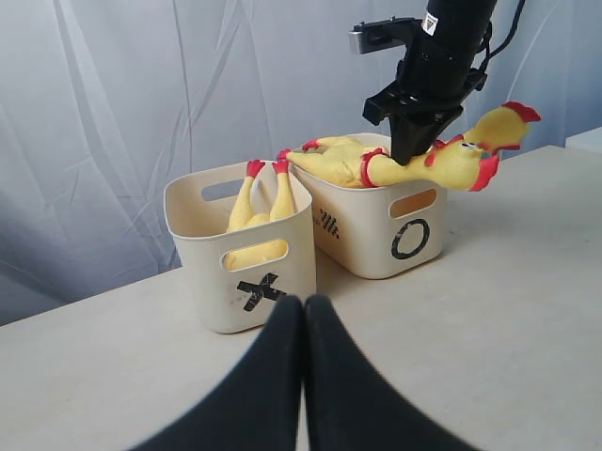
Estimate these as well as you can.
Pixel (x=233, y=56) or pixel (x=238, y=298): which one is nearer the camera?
Pixel (x=238, y=298).
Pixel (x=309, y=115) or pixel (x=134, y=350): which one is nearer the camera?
Pixel (x=134, y=350).
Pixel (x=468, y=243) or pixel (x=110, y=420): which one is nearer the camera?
Pixel (x=110, y=420).
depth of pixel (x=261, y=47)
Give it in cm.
82.0 centimeters.
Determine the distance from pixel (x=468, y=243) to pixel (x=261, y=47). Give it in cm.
48.2 centimeters.
